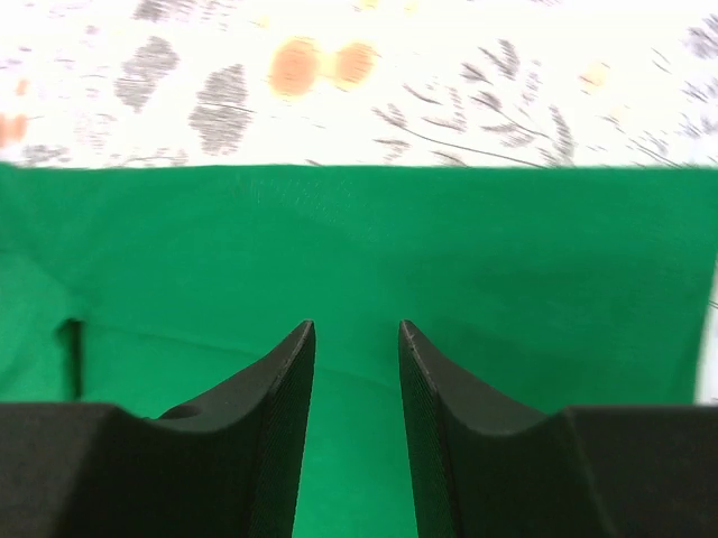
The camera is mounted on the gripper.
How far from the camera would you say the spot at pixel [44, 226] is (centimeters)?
The depth is 36.6 centimeters.

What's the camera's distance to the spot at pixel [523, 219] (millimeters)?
I'd estimate 188 millimeters.

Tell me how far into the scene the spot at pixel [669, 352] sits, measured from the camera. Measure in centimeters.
The spot at pixel [669, 352] sits about 16.4 centimeters away.

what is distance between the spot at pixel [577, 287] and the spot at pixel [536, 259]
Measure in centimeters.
Looks like 1.9 centimeters.

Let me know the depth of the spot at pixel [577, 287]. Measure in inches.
Somewhere near 7.0 inches.

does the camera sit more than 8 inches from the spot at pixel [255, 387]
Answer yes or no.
No

